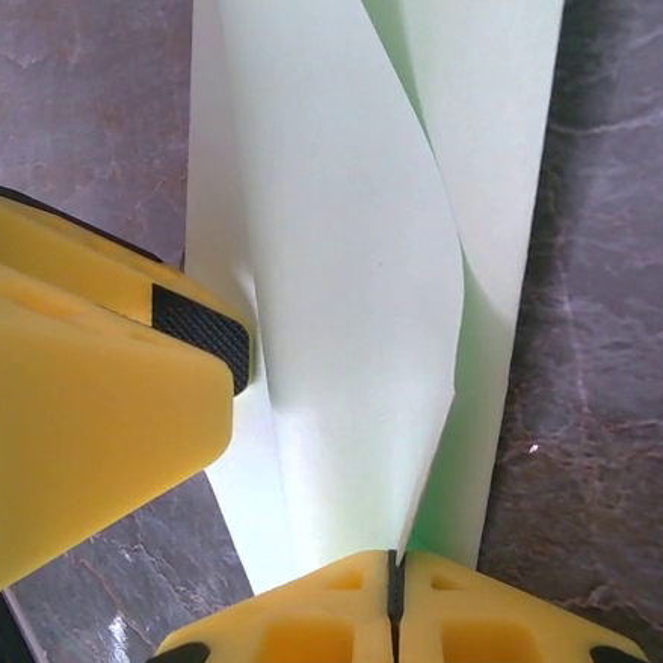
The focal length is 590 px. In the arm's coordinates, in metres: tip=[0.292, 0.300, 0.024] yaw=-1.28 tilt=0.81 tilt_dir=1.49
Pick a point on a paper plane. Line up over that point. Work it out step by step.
Paper plane: pixel (349, 272)
Where the gripper would land: (429, 564)
Offset right in the image ≈ -0.016 m
Offset up in the image ≈ 0.048 m
Image right, in the arm's axes = (cos(yaw), sin(yaw)) = (cos(-1.28), sin(-1.28)) = (0.287, -0.958)
Image up, in the arm's axes = (-sin(yaw), cos(yaw)) = (0.958, 0.287)
Move = offset right * image right + offset up * image up = -0.016 * (0.287, -0.958) + 0.048 * (0.958, 0.287) = (0.041, 0.029) m
New position = tip + move = (0.292, 0.300) + (0.041, 0.029) = (0.333, 0.329) m
Length of the move = sqrt(0.041^2 + 0.029^2) = 0.050 m
Already lined up (within 0.02 m)? 0.050 >= 0.02, so no
